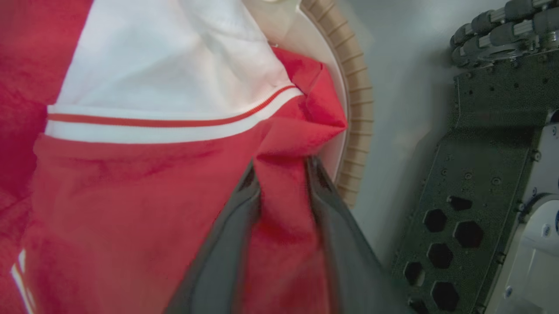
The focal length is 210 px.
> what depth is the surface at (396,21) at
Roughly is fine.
0.30 meters
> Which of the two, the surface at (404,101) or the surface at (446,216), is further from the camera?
the surface at (404,101)
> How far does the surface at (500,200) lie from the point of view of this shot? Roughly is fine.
0.17 meters
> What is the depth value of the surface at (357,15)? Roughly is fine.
0.28 meters
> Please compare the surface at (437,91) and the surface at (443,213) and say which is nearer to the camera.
the surface at (443,213)
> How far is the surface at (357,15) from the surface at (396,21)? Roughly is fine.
0.06 meters
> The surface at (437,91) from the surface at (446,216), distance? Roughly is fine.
0.19 meters
